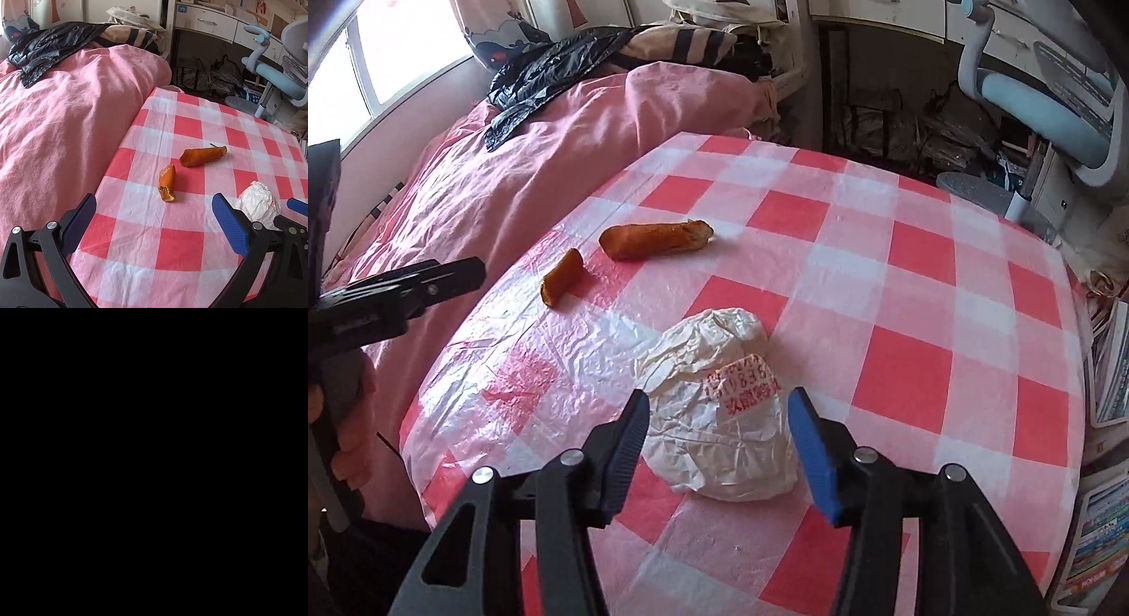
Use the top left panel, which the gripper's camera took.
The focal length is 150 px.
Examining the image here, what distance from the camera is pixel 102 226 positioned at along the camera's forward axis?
154mm

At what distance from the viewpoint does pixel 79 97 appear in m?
0.234

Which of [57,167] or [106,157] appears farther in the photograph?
[106,157]

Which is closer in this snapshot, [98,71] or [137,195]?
[137,195]

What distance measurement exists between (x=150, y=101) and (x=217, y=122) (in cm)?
15.8

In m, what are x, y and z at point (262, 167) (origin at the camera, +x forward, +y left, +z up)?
(0.233, -0.216, -0.027)

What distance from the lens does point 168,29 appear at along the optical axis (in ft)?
2.145

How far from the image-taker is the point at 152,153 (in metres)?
0.232

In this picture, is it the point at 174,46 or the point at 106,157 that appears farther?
the point at 174,46

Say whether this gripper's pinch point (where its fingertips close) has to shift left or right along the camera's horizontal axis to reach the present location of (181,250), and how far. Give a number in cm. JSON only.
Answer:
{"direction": "right", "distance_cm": 3.5}

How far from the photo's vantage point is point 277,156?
0.255 m

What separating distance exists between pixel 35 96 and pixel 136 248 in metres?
0.355

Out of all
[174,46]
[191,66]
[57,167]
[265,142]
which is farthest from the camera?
[191,66]

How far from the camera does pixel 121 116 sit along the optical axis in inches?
10.30

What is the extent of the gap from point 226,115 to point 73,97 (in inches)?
13.34

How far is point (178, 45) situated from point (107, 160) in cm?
149.0

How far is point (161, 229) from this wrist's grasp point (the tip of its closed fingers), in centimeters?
6.6

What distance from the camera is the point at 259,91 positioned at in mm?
1036

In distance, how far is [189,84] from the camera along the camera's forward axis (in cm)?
118.5

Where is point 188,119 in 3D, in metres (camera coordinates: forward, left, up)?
(0.292, -0.072, 0.071)

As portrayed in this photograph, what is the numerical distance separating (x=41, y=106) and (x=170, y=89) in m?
0.364

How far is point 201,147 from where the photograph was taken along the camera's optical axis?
0.818 ft

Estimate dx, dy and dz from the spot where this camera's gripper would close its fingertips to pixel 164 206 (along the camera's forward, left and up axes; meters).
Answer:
(0.050, -0.015, -0.034)

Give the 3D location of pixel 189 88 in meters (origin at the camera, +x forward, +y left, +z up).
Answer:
(1.212, -0.323, 0.596)

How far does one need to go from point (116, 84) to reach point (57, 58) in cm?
25.8

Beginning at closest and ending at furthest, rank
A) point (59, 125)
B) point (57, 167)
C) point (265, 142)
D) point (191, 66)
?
point (57, 167), point (59, 125), point (265, 142), point (191, 66)

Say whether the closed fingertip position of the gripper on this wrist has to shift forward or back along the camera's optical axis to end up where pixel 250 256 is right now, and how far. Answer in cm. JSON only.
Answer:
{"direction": "back", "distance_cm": 8.8}
